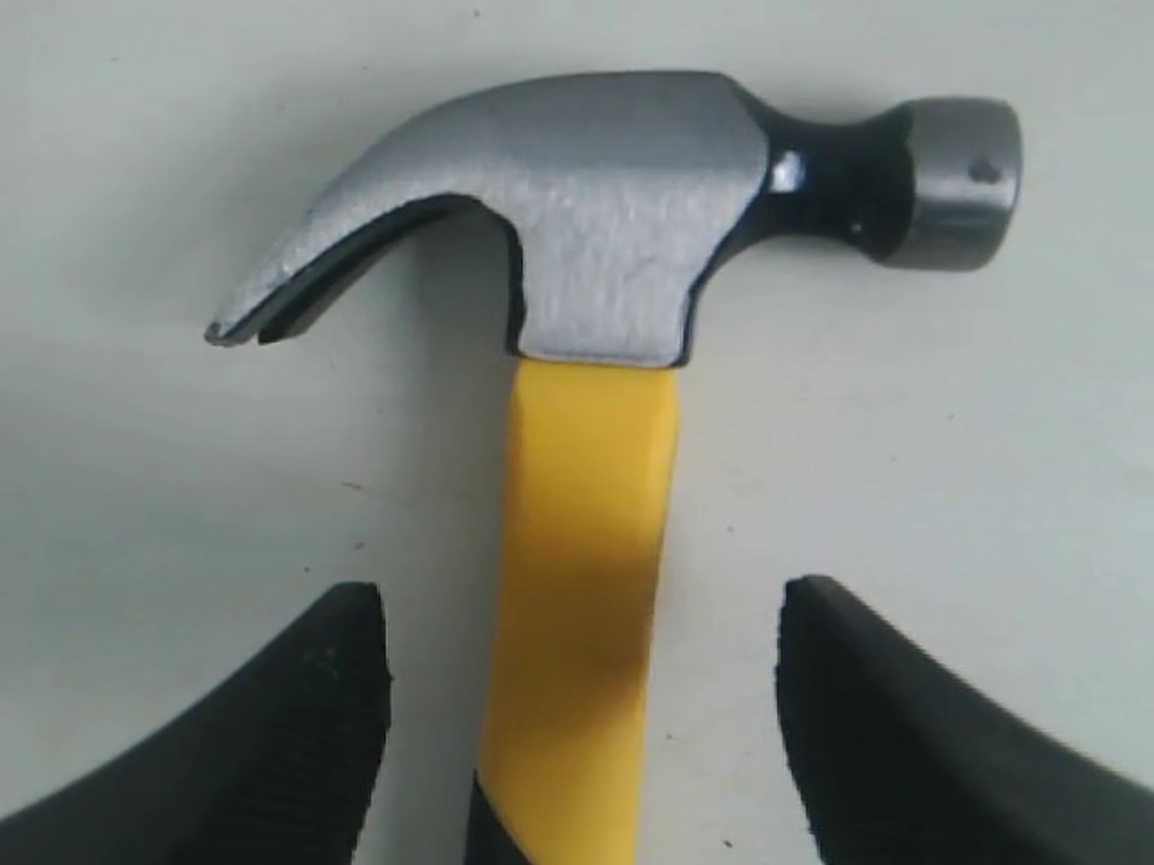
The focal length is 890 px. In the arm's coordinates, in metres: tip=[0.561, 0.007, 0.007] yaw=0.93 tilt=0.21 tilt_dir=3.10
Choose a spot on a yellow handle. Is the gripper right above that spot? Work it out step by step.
Yellow handle: at (577, 597)
Where the gripper would land: (588, 636)
Gap right in the picture: about -0.001 m
Gap up in the picture: about 0.005 m
Picture right, in the arm's axes = (cos(yaw), sin(yaw)) = (cos(0.93), sin(0.93)) = (0.598, 0.802)
Picture up, in the arm's axes = (-sin(yaw), cos(yaw)) = (-0.802, 0.598)
Move = gap right * picture right + gap up * picture up = -0.001 * (0.598, 0.802) + 0.005 * (-0.802, 0.598) = (-0.005, 0.002) m
New position = tip + move = (0.561, 0.007) + (-0.005, 0.002) = (0.556, 0.009) m
Distance to move = sqrt((-0.005)^2 + 0.002^2) = 0.005 m
Lined up (within 0.02 m)? 0.005 < 0.02, so yes
